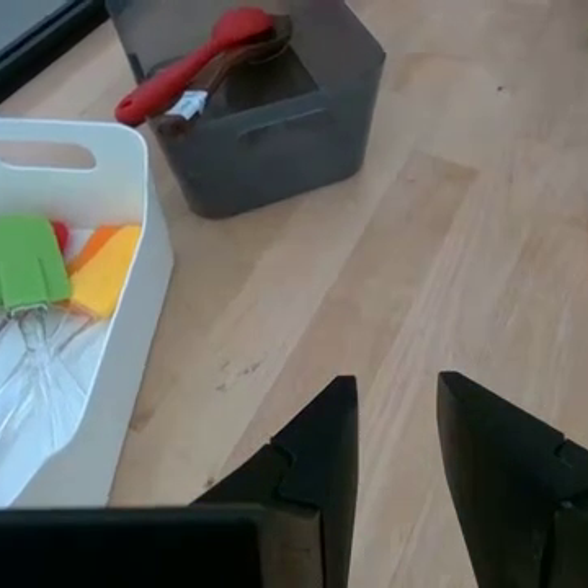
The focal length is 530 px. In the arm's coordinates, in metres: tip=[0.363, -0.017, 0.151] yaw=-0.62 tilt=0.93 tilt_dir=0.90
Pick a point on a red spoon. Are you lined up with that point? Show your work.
Red spoon: at (195, 61)
Spot straight below the gripper: (346, 530)
Gap right in the picture ≈ -0.095 m
Gap up in the picture ≈ 0.255 m
Picture right, in the arm's axes = (cos(yaw), sin(yaw)) = (cos(-0.62), sin(-0.62)) = (0.814, -0.581)
Picture up, in the arm's axes = (-sin(yaw), cos(yaw)) = (0.581, 0.814)
Move = gap right * picture right + gap up * picture up = -0.095 * (0.814, -0.581) + 0.255 * (0.581, 0.814) = (0.071, 0.263) m
Target = tip + move = (0.363, -0.017) + (0.071, 0.263) = (0.434, 0.246) m
Distance to move = sqrt(0.071^2 + 0.263^2) = 0.272 m
Lined up (within 0.02 m)? 0.272 >= 0.02, so no
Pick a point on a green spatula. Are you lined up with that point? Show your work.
Green spatula: at (8, 260)
Spot straight below the gripper: (346, 530)
Gap right in the picture ≈ -0.182 m
Gap up in the picture ≈ 0.129 m
Picture right, in the arm's axes = (cos(yaw), sin(yaw)) = (cos(-0.62), sin(-0.62)) = (0.814, -0.581)
Picture up, in the arm's axes = (-sin(yaw), cos(yaw)) = (0.581, 0.814)
Move = gap right * picture right + gap up * picture up = -0.182 * (0.814, -0.581) + 0.129 * (0.581, 0.814) = (-0.073, 0.211) m
Target = tip + move = (0.363, -0.017) + (-0.073, 0.211) = (0.290, 0.194) m
Distance to move = sqrt((-0.073)^2 + 0.211^2) = 0.223 m
Lined up (within 0.02 m)? 0.223 >= 0.02, so no
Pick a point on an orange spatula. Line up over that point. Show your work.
Orange spatula: at (103, 271)
Spot straight below the gripper: (346, 530)
Gap right in the picture ≈ -0.136 m
Gap up in the picture ≈ 0.132 m
Picture right, in the arm's axes = (cos(yaw), sin(yaw)) = (cos(-0.62), sin(-0.62)) = (0.814, -0.581)
Picture up, in the arm's axes = (-sin(yaw), cos(yaw)) = (0.581, 0.814)
Move = gap right * picture right + gap up * picture up = -0.136 * (0.814, -0.581) + 0.132 * (0.581, 0.814) = (-0.034, 0.186) m
Target = tip + move = (0.363, -0.017) + (-0.034, 0.186) = (0.329, 0.169) m
Distance to move = sqrt((-0.034)^2 + 0.186^2) = 0.189 m
Already lined up (within 0.02 m)? 0.189 >= 0.02, so no
